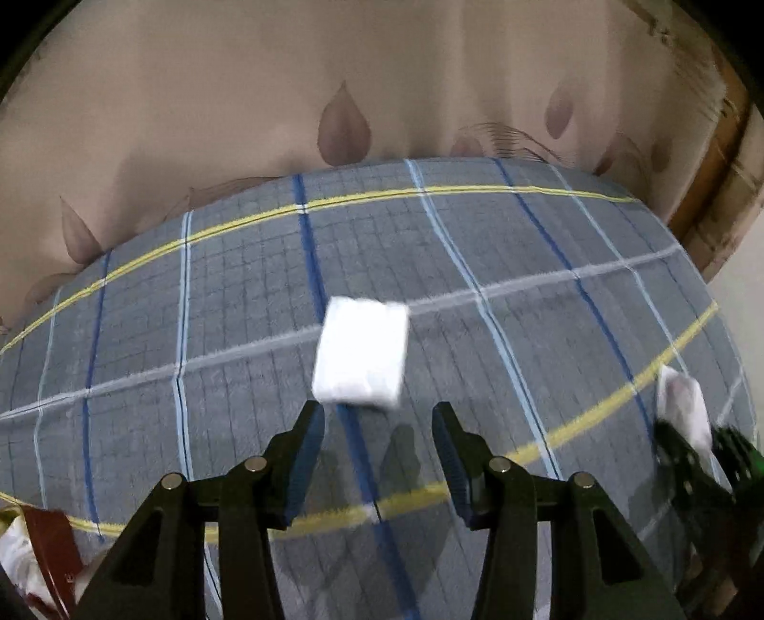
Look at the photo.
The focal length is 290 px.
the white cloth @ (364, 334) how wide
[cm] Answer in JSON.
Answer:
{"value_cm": 4.6}
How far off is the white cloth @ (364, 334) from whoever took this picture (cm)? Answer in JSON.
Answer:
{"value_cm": 15.5}
